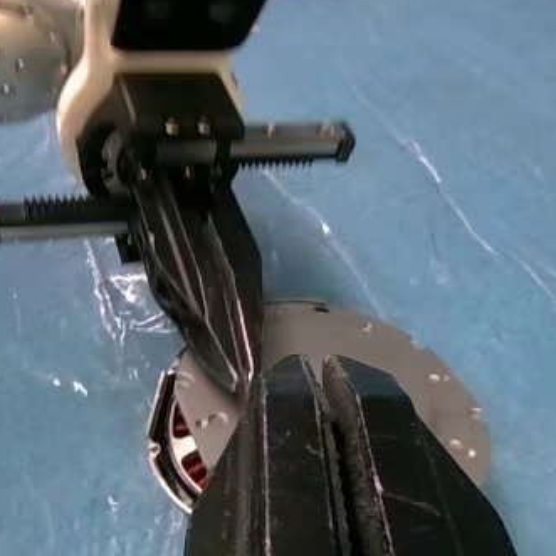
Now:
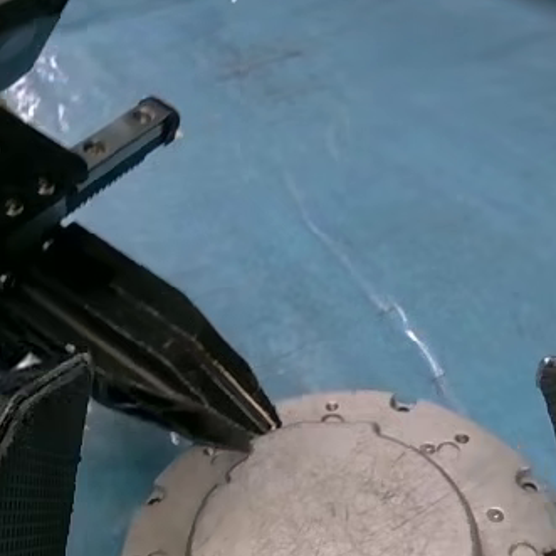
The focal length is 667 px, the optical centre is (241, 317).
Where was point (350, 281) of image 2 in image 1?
[381, 126]
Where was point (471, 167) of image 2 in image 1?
[476, 39]
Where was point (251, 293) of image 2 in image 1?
hidden
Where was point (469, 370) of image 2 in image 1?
[457, 176]
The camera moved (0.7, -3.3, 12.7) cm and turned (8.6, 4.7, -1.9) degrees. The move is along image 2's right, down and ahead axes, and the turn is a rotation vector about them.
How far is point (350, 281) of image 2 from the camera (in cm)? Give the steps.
In image 1: (381, 126)
Lens distortion: small
With the camera's turn undone = (381, 126) rotated by (-8.6, -4.7, 1.9) degrees = (326, 236)
Parallax in y = 236 - 281 = -45 px
Pixels from centre = 236 - 317 = -81 px
Depth = (focal length * move down - pixels from centre * move ahead) / parallax = (667 * (-3.3) - (-81) * 12.7) / (-45) = (-2201.1 - (-1028.7)) / (-45) = -1172.4 / (-45) = 26.1 cm
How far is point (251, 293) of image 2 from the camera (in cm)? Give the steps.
In image 1: hidden, so can't triangulate
Estimated depth ~ 25.3 cm
